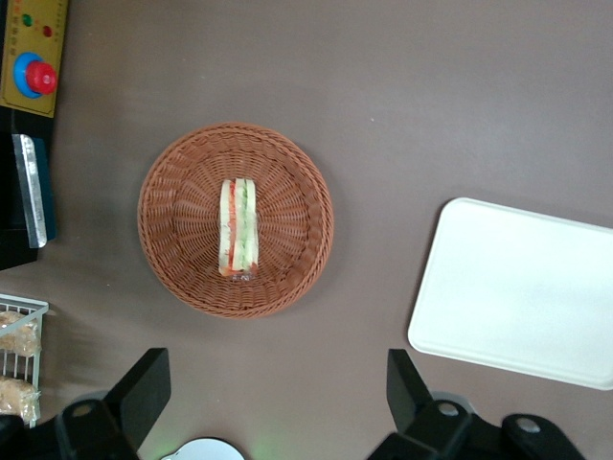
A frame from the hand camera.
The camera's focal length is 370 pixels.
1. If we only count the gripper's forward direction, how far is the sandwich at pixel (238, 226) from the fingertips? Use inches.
14.0 in
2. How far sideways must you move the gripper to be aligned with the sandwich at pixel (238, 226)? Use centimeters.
left: 8.2 cm
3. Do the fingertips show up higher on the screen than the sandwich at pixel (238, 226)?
no
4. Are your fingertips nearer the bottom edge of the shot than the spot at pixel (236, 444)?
no
